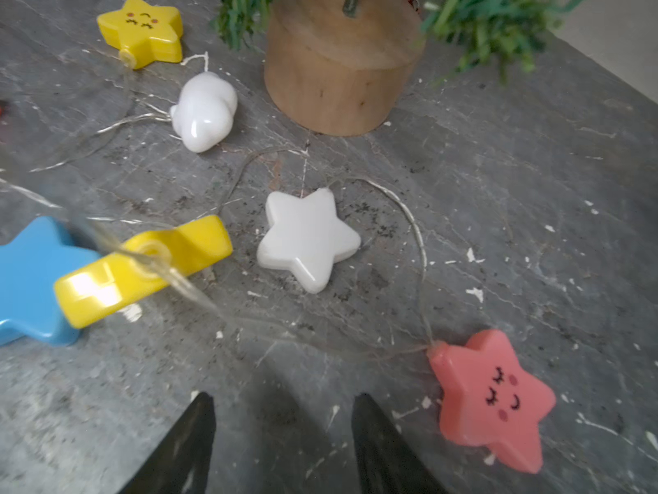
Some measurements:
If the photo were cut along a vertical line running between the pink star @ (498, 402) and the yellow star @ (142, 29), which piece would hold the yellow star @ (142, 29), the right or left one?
left

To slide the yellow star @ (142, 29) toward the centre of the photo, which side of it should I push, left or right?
left

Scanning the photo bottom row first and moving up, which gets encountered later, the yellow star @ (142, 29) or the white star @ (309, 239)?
the yellow star

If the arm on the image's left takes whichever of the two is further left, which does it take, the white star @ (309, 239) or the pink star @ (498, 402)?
the white star

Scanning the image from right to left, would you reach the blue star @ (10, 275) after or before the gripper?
after

